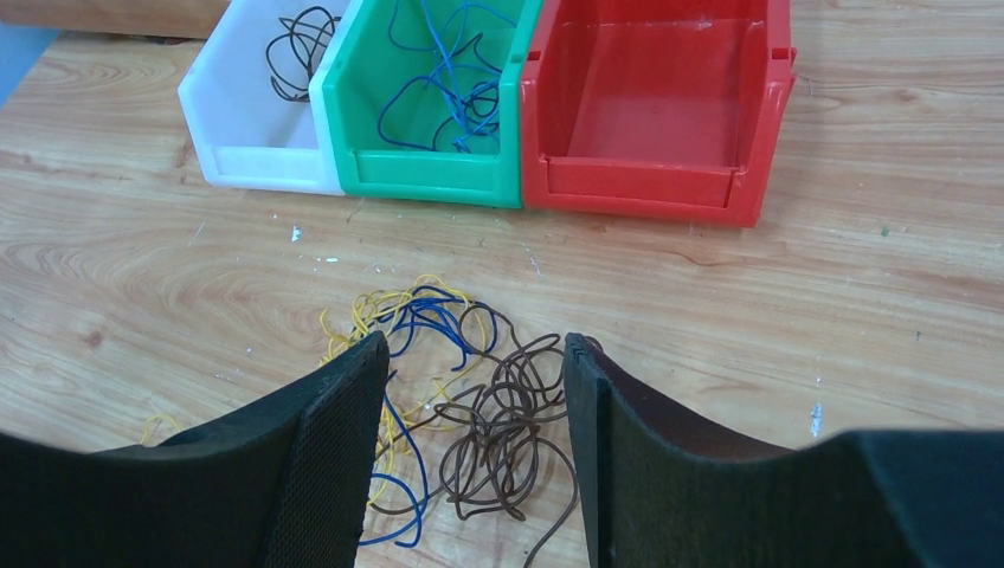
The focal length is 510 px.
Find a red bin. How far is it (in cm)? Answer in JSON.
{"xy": [657, 89], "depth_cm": 32.6}
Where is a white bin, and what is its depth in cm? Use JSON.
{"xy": [263, 150], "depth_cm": 34.0}
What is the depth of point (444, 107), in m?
0.370
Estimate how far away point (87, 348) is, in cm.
37.3
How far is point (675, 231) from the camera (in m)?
0.284
